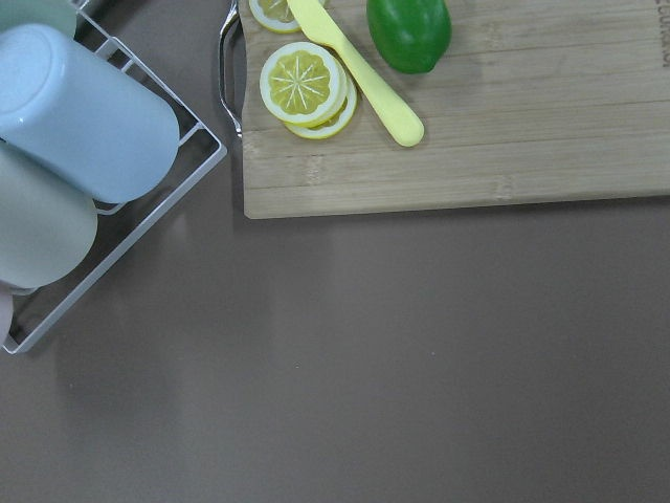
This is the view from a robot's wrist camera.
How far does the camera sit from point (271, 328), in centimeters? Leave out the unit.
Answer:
36.5
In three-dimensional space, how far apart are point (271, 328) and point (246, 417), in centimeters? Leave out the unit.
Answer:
6.8
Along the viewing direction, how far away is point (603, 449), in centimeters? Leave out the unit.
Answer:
33.7
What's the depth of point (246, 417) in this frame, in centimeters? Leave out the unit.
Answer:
36.1
